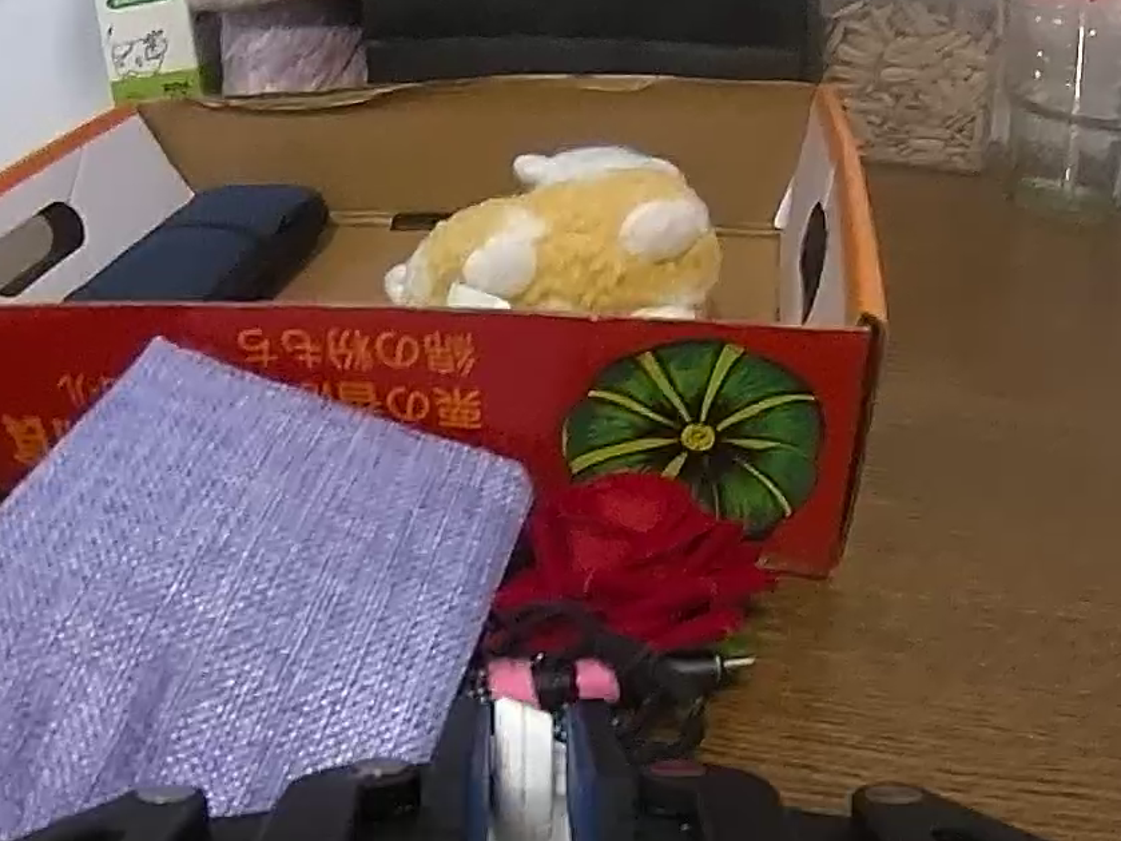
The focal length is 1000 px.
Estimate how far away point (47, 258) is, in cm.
37.5
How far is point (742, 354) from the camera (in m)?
0.21
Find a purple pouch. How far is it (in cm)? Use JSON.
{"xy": [245, 582], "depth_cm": 18.5}
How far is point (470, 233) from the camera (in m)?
0.30
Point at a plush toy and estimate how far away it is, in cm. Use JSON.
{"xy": [601, 231], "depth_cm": 30.4}
